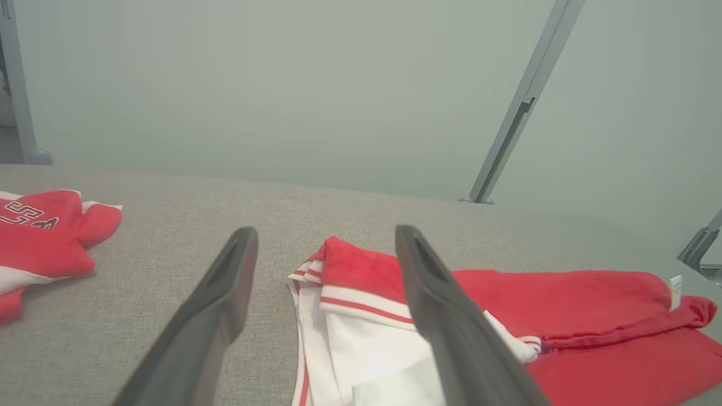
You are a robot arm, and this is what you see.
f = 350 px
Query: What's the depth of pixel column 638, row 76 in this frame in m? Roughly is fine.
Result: 0.85
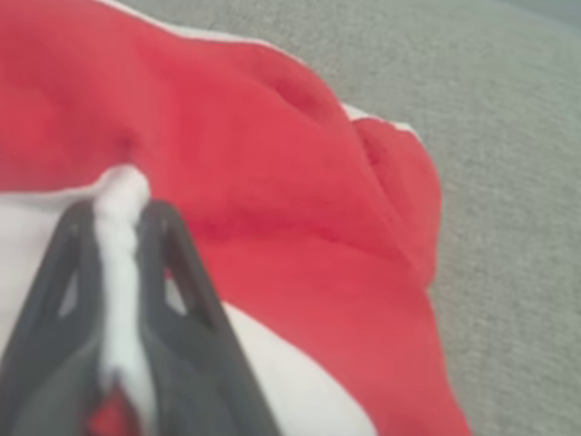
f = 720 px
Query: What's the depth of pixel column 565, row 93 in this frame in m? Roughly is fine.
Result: 0.27
